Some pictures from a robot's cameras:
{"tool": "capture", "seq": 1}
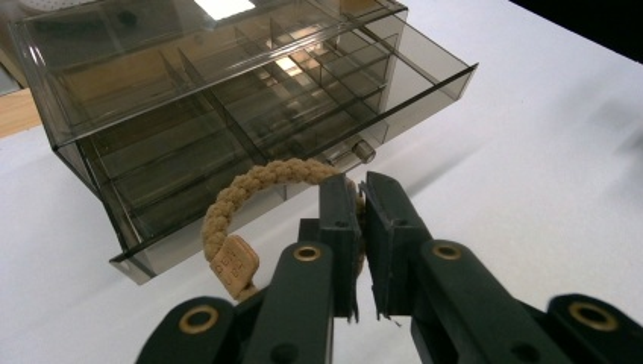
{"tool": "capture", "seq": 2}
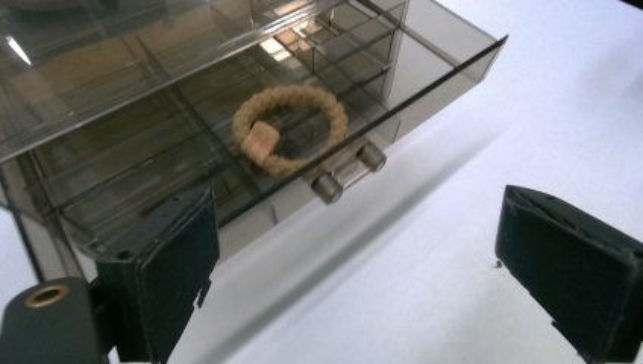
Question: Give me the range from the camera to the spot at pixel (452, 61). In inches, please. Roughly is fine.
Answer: 8 in

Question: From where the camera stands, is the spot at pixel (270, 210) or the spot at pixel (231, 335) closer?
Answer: the spot at pixel (270, 210)

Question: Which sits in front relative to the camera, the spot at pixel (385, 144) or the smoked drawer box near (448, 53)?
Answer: the spot at pixel (385, 144)

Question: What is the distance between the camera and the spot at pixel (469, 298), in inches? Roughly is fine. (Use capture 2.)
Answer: 8 in

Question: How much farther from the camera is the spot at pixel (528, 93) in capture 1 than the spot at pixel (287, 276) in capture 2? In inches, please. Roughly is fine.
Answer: 6 in

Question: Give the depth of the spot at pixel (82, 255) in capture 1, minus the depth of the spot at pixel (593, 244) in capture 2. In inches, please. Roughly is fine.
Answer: 6 in

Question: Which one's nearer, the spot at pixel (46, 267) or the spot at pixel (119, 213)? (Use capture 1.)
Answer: the spot at pixel (119, 213)

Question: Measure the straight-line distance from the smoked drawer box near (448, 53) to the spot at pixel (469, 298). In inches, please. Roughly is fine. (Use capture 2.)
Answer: 6 in

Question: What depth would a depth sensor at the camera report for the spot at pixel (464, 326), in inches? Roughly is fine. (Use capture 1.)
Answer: 2 in

